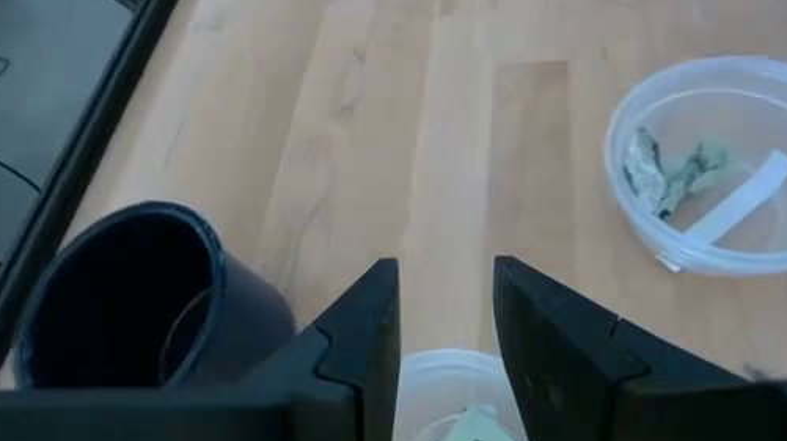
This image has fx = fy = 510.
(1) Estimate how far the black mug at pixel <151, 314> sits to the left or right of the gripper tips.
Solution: left: 14.7cm
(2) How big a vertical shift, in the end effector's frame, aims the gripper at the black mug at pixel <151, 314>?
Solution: down: 11.0cm
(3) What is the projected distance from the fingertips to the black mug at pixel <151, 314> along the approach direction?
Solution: around 14.5cm
